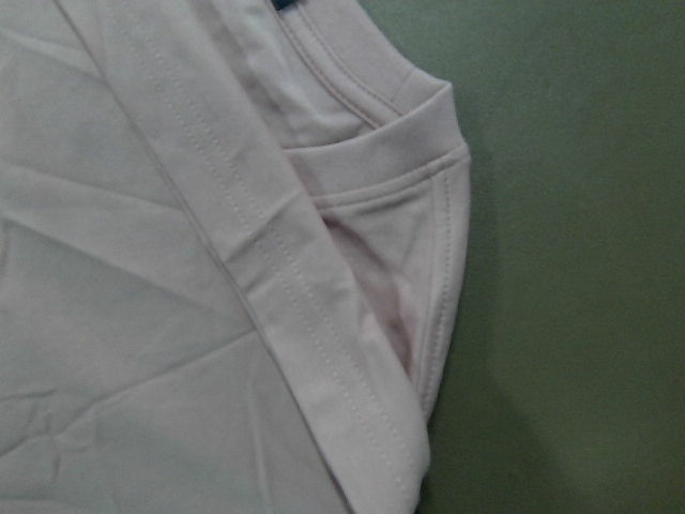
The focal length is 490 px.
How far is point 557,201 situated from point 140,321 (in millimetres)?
139

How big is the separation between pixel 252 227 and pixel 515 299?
87mm

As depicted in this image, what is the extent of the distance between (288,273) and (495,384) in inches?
2.92

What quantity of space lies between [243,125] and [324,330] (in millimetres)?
70

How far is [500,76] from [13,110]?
6.36 inches

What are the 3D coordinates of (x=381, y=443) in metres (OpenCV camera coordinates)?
(0.012, 0.059, 0.155)

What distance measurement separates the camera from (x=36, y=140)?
16.5 centimetres

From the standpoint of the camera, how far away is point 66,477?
16.3 cm

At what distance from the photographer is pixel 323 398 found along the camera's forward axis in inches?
6.18

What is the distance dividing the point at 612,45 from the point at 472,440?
132 mm

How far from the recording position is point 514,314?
0.156 metres

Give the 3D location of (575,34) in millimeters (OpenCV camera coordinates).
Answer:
(73, -70, 156)

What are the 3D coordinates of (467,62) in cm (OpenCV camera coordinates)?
(3.9, -6.2, 15.8)

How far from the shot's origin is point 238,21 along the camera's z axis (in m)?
0.161

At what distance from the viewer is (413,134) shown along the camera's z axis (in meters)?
0.156

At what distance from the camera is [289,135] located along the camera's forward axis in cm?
16.1

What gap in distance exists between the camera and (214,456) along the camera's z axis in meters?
0.160

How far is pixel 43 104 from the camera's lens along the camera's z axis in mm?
165
